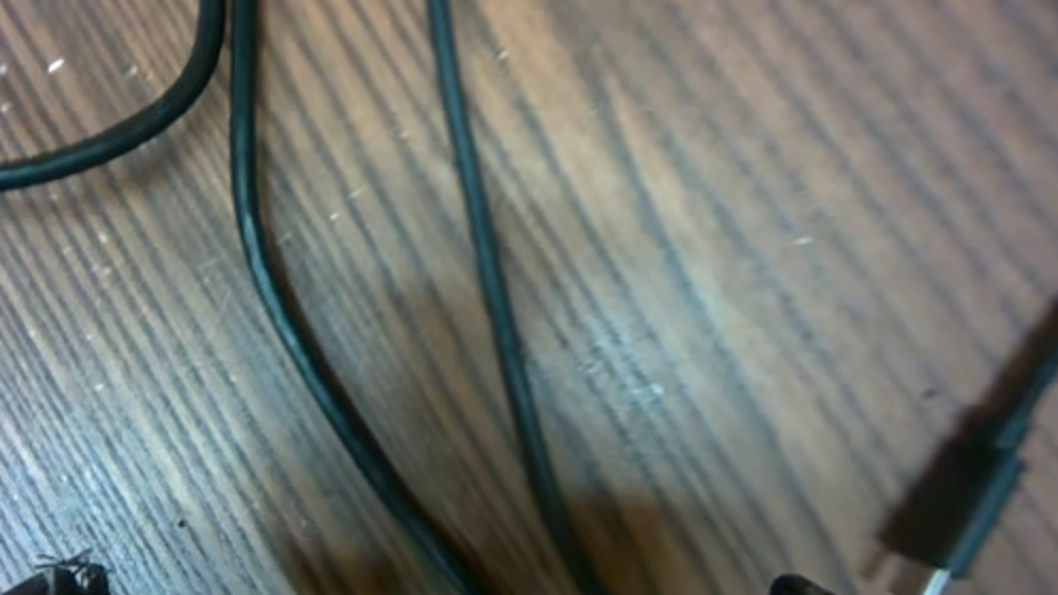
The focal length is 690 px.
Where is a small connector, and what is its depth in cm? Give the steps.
Position in the image: (941, 525)
Opposite edges: (896, 594), (1009, 425)
Span in pixels = sqrt((1009 - 896)**2 + (594 - 425)**2) = 203 px
Real span ~ 3.5 cm
Depth = focal length * real span / span in pixels = 690 * 3.5 / 203 = 11.9 cm
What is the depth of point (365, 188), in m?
0.13
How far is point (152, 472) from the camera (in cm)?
12.9
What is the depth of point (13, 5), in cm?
12.8
